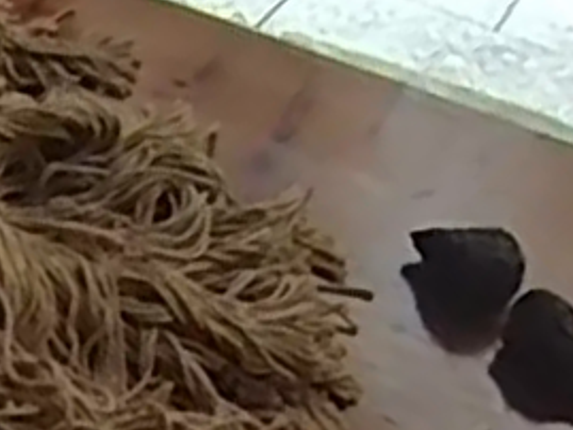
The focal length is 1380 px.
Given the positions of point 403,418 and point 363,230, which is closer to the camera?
point 403,418

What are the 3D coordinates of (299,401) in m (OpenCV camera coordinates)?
(0.004, 0.064, 0.475)

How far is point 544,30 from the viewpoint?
6.702 ft

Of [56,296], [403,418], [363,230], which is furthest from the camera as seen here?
[363,230]

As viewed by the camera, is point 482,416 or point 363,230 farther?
point 363,230

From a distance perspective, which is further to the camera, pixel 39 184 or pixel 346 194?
pixel 346 194

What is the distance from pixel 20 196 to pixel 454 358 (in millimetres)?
172

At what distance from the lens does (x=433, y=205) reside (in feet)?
1.933

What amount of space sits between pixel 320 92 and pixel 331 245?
0.095 m

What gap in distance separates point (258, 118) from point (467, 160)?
0.092m

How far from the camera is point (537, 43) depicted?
2.004m

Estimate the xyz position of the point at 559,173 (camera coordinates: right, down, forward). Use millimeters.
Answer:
(115, -18, 598)

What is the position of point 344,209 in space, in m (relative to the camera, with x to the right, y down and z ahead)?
(0.023, -0.002, 0.555)

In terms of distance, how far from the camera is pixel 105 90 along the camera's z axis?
0.596 meters

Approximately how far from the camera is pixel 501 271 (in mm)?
519

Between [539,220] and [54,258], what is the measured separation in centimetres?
22.2

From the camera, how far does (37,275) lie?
1.461 feet

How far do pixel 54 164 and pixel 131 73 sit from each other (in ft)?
0.316

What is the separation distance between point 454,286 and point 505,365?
3.6 cm

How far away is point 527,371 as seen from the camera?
505 mm

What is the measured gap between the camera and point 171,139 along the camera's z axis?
1.838 ft

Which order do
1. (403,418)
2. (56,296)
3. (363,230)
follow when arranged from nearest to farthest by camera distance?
(56,296) → (403,418) → (363,230)

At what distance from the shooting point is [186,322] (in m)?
0.456
